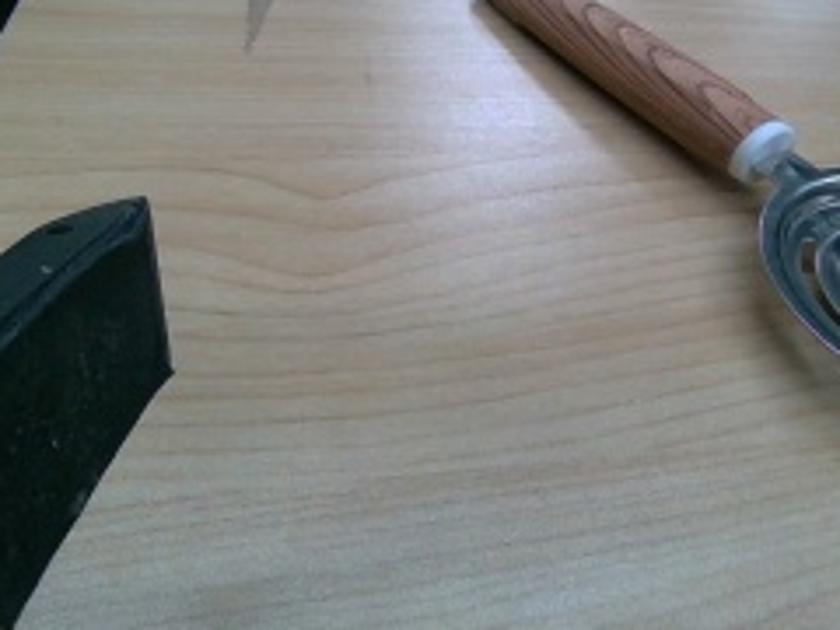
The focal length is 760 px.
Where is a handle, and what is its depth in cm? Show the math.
Pixel: (666, 85)
Edge pixels: (609, 94), (650, 37)
Size in the image = √((650 - 609)² + (94 - 37)²) = 70 px
Actual size ≈ 1.9 cm
Distance = focal length · actual size / size in the image = 760 · 1.9 / 70 = 20.6 cm
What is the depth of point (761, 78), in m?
0.237
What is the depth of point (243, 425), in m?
0.134
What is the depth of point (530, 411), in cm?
14.2
